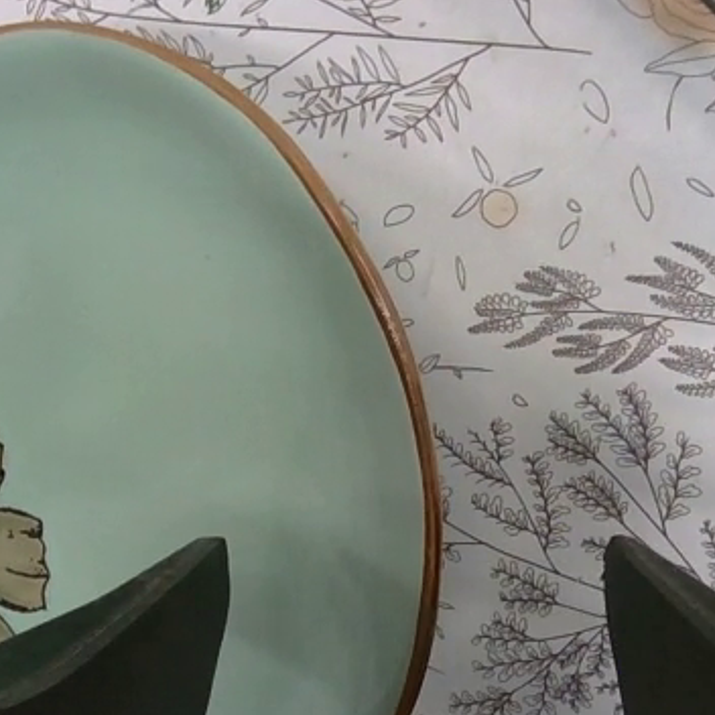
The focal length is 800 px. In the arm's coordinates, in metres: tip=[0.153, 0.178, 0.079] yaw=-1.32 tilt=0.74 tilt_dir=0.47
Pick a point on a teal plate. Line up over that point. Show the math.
Teal plate: at (94, 295)
Going straight down, the gripper lands at: (415, 558)
Error right in the picture ~ -0.085 m
Error up in the picture ~ 0.051 m
Picture right, in the arm's axes = (cos(yaw), sin(yaw)) = (cos(-1.32), sin(-1.32)) = (0.248, -0.969)
Picture up, in the arm's axes = (-sin(yaw), cos(yaw)) = (0.969, 0.248)
Move = error right * picture right + error up * picture up = -0.085 * (0.248, -0.969) + 0.051 * (0.969, 0.248) = (0.028, 0.095) m
New position = tip + move = (0.153, 0.178) + (0.028, 0.095) = (0.181, 0.273) m
Length of the move = sqrt(0.028**2 + 0.095**2) = 0.099 m
Lined up to begin with (within 0.02 m)? 0.099 >= 0.02, so no
